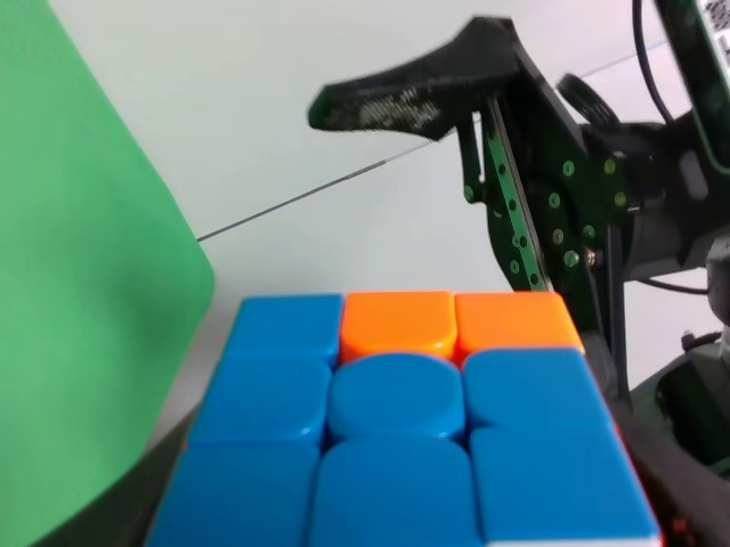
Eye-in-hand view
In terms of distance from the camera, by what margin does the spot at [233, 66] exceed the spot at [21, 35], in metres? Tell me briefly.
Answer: About 0.090 meters further away.
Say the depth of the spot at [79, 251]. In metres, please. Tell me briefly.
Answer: 0.490 meters from the camera.
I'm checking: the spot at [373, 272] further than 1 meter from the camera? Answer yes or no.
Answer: no
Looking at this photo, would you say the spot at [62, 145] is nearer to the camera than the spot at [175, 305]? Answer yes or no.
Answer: yes
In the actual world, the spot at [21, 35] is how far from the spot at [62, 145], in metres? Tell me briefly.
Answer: About 0.080 meters, straight-line.
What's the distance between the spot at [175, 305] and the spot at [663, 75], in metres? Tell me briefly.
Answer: Roughly 0.485 meters in a straight line.
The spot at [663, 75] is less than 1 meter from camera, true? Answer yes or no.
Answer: yes
